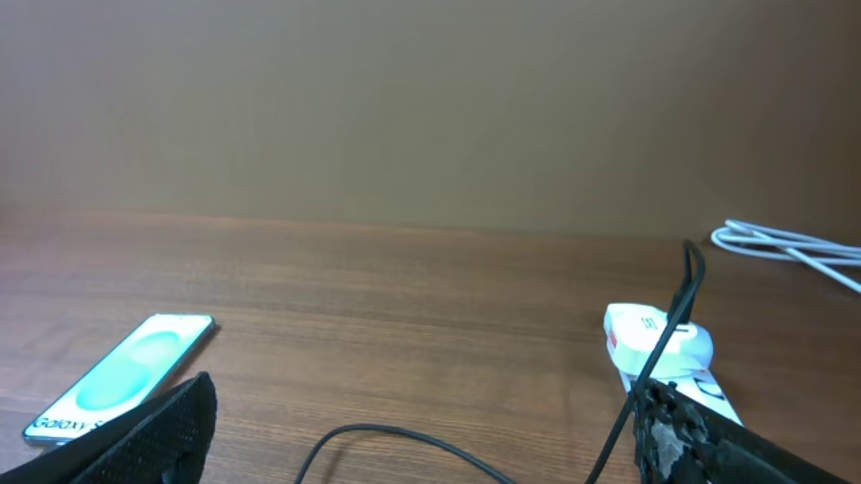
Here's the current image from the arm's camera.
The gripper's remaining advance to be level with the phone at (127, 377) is 199mm.
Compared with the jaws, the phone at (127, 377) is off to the left.
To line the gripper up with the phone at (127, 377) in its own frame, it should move 243mm left and 174mm down.
